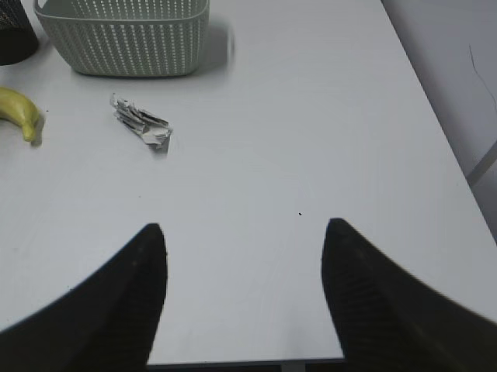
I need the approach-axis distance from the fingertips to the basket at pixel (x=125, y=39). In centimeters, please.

37.2 cm.

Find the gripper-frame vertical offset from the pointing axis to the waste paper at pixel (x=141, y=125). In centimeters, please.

In the tool frame, the vertical correction needed to align with the waste paper at pixel (x=141, y=125) is 5.9 cm down.

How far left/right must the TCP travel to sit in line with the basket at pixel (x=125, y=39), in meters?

0.133 m left to line up with the basket at pixel (x=125, y=39).

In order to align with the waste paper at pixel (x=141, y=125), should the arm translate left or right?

left

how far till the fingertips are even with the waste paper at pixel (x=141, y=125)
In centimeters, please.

Roughly 32.4 cm.

